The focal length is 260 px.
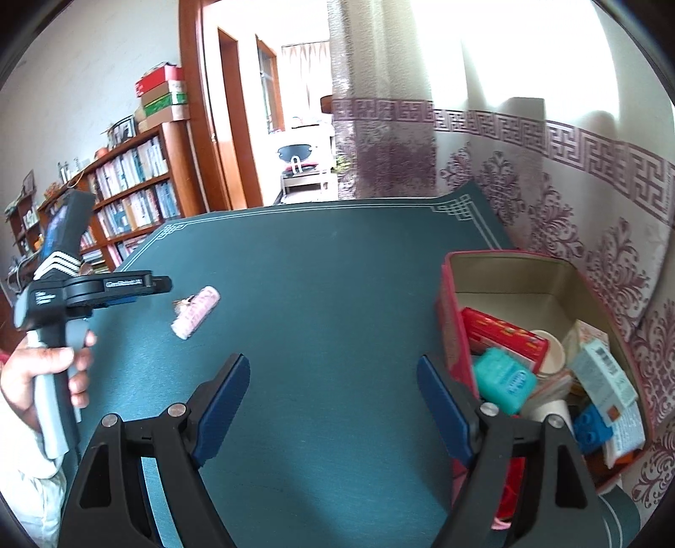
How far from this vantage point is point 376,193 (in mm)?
531

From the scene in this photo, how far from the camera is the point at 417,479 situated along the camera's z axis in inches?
5.56

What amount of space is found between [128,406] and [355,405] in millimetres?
243

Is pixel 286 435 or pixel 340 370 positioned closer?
pixel 286 435

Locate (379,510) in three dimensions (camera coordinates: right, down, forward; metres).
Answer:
(0.032, 0.151, 0.127)

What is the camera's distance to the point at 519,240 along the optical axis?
33.1 cm

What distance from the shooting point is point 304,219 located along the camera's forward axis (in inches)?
18.52

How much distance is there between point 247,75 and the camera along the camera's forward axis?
1792 mm

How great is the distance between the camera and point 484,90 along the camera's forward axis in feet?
0.920

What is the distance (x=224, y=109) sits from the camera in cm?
116.1

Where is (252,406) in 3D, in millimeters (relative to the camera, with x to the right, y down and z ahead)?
(-70, 102, 202)

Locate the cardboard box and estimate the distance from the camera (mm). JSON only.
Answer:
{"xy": [454, 337], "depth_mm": 187}

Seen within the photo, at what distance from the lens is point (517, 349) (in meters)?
0.161

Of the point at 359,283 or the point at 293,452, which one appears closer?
the point at 293,452

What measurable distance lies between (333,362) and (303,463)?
0.321 ft

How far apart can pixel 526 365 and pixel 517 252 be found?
145 mm

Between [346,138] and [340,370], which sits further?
[346,138]

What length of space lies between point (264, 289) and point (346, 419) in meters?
0.198
